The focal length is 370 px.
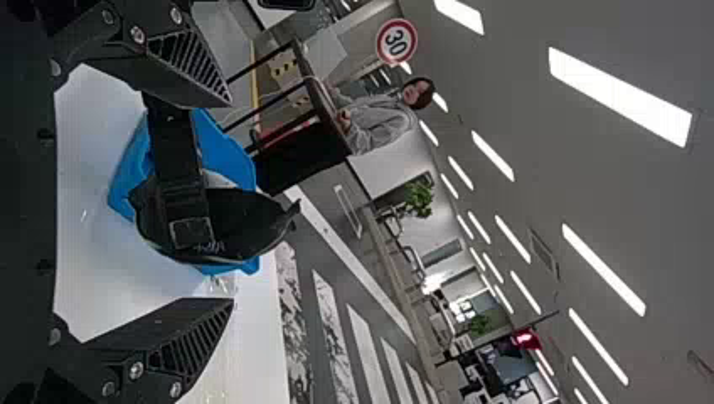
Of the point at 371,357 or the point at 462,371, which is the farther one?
the point at 462,371

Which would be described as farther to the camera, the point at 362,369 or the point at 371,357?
the point at 371,357

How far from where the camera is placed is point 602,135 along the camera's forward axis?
2.994m

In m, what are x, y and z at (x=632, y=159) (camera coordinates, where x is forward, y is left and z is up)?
(2.764, -2.057, 0.316)

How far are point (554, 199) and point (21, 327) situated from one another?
5.039 metres

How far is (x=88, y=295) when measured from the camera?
0.366 metres

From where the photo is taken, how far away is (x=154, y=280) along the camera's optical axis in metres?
0.457

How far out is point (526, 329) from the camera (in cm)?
642.3

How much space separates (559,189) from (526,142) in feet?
2.267

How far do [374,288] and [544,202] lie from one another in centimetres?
277.6

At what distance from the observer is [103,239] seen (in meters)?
0.418

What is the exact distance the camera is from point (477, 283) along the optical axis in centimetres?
776.0

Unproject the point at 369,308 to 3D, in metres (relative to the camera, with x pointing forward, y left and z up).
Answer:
(4.791, -0.090, -1.425)

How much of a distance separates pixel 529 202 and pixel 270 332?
5.409 meters

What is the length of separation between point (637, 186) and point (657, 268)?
85.6 cm

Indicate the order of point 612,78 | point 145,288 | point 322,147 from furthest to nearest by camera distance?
point 612,78
point 322,147
point 145,288

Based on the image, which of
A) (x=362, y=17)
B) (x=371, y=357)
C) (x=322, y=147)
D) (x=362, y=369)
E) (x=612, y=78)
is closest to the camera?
(x=322, y=147)

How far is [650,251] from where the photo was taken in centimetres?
311.7

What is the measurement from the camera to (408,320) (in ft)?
22.933

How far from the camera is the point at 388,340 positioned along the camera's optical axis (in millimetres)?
4816

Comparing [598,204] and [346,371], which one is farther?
[598,204]

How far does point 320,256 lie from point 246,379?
3437 mm

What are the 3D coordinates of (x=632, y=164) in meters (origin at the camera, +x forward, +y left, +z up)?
(2.794, -2.079, 0.280)
